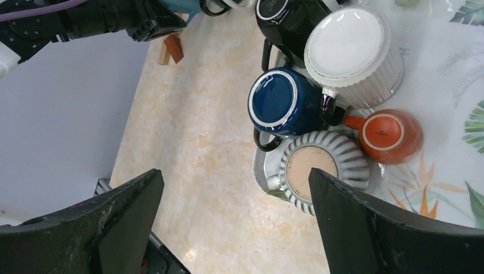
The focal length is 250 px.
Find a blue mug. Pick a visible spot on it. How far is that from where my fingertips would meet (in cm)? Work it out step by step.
Where the fingertips would meet: pixel (235, 172), depth ≈ 14.9 cm
Blue mug: pixel (285, 97), depth ≈ 28.9 cm
Ahead = object depth - fingertip depth = 28.9 - 14.9 = 14.0 cm
Right of the fingertips ≈ 5.4 cm
Down from the fingertips ≈ -6.9 cm
Straight-line distance = sqrt(ahead^2 + right^2 + down^2) = sqrt(14.0^2 + 5.4^2 + (-6.9)^2) = 16.5 cm
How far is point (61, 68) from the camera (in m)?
0.602
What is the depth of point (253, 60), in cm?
44.7
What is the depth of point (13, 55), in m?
0.308
